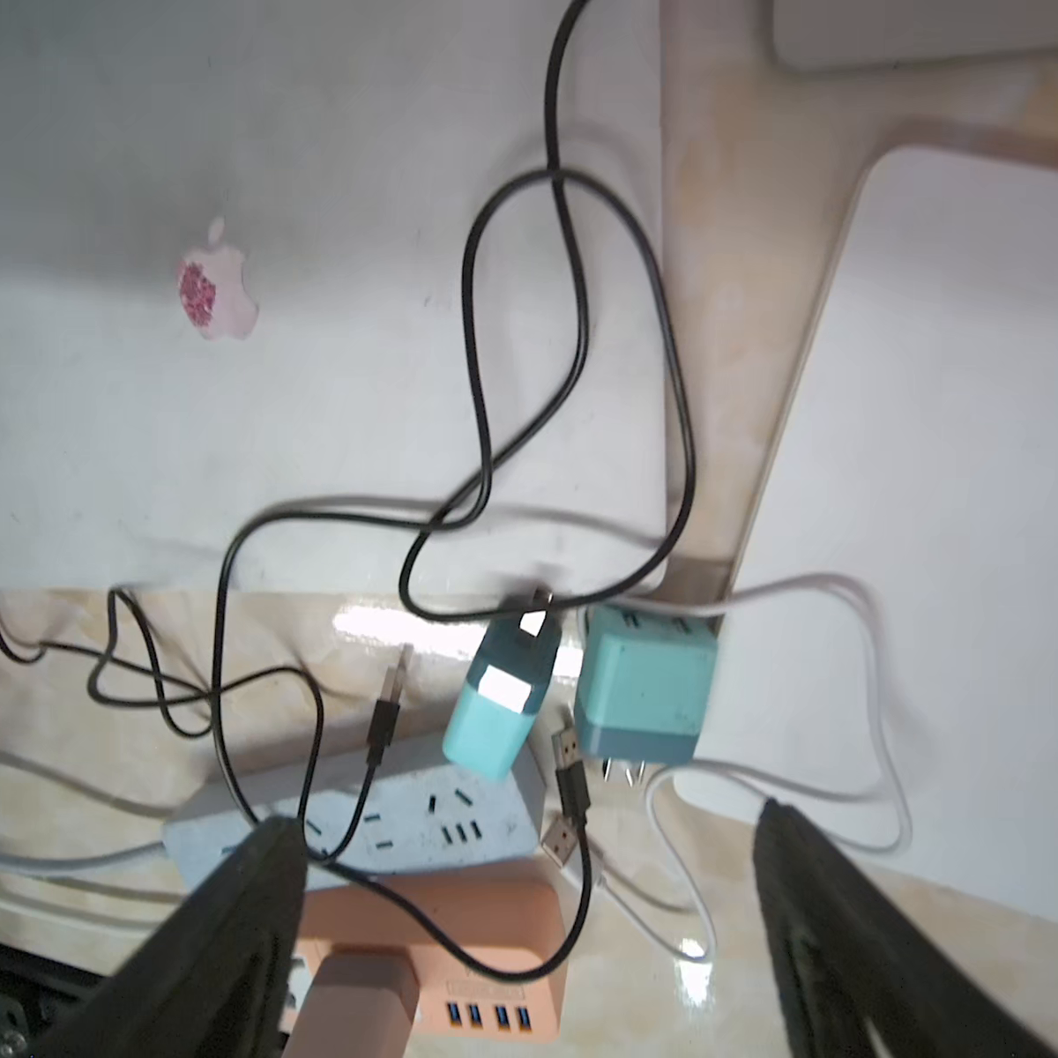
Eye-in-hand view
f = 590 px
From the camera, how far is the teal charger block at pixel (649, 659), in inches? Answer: In camera coordinates, the teal charger block at pixel (649, 659) has a depth of 8 in.
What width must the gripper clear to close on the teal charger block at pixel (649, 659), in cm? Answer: Measured across, the teal charger block at pixel (649, 659) comes to 4 cm.
